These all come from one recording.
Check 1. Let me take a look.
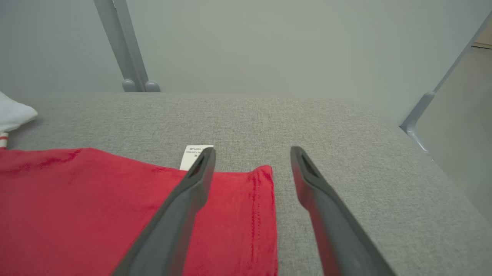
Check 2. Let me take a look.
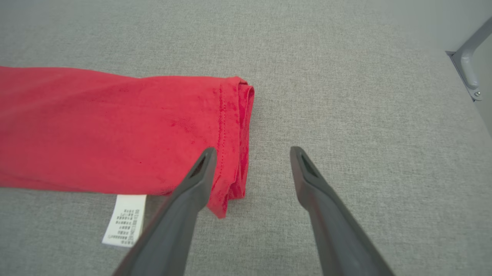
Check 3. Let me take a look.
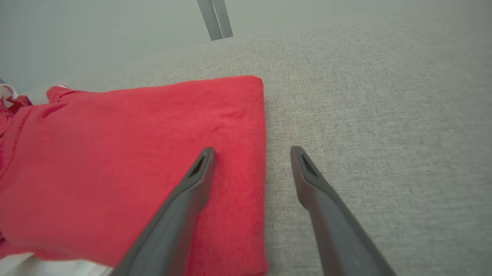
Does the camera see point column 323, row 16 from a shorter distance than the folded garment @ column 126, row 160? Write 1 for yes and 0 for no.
0

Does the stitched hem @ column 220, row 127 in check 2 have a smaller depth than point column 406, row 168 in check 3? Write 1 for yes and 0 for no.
0

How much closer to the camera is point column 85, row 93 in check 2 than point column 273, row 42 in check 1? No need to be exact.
14 inches

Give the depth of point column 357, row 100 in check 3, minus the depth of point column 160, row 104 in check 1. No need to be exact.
-5 inches

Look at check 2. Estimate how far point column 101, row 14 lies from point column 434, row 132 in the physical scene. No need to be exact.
17 inches

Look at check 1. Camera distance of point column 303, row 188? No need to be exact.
3 inches

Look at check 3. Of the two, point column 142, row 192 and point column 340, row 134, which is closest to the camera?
Point column 142, row 192

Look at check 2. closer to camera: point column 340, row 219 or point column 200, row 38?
Point column 340, row 219

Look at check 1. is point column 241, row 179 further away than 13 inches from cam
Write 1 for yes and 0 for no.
0

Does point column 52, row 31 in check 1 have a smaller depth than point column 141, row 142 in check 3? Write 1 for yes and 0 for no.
0

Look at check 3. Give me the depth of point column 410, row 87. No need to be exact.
6 inches

